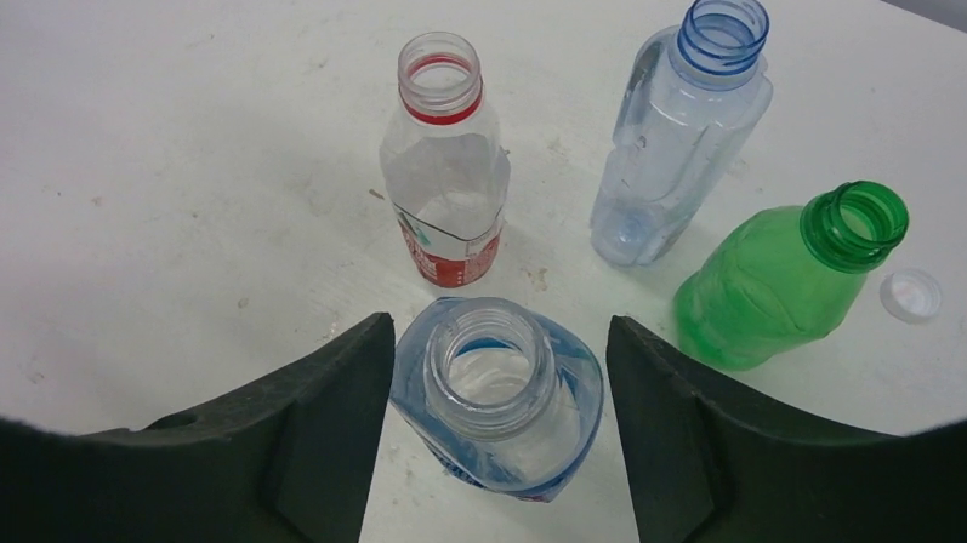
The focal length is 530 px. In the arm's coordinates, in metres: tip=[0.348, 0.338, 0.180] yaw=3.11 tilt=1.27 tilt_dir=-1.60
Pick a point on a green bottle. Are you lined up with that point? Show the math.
Green bottle: at (766, 298)
Going straight down, the gripper lands at: (510, 407)
Error right in the image ~ 0.109 m
Error up in the image ~ 0.030 m
Image right, in the arm's axes = (cos(yaw), sin(yaw)) = (cos(3.11), sin(3.11)) = (-1.000, 0.032)
Image up, in the arm's axes = (-sin(yaw), cos(yaw)) = (-0.032, -1.000)
Move = error right * image right + error up * image up = 0.109 * (-1.000, 0.032) + 0.030 * (-0.032, -1.000) = (-0.110, -0.027) m
Goal = tip + move = (0.348, 0.338) + (-0.110, -0.027) = (0.238, 0.311) m
Length of the move = sqrt((-0.110)**2 + (-0.027)**2) = 0.113 m
Lined up (within 0.02 m)? 0.113 >= 0.02, so no
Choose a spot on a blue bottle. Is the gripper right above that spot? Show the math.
Blue bottle: at (698, 91)
Going straight down, the gripper lands at: (510, 407)
Error right in the image ~ 0.073 m
Error up in the image ~ 0.093 m
Image right, in the arm's axes = (cos(yaw), sin(yaw)) = (cos(3.11), sin(3.11)) = (-1.000, 0.032)
Image up, in the arm's axes = (-sin(yaw), cos(yaw)) = (-0.032, -1.000)
Move = error right * image right + error up * image up = 0.073 * (-1.000, 0.032) + 0.093 * (-0.032, -1.000) = (-0.076, -0.091) m
Goal = tip + move = (0.348, 0.338) + (-0.076, -0.091) = (0.272, 0.247) m
Length of the move = sqrt((-0.076)**2 + (-0.091)**2) = 0.119 m
Lined up (within 0.02 m)? 0.119 >= 0.02, so no
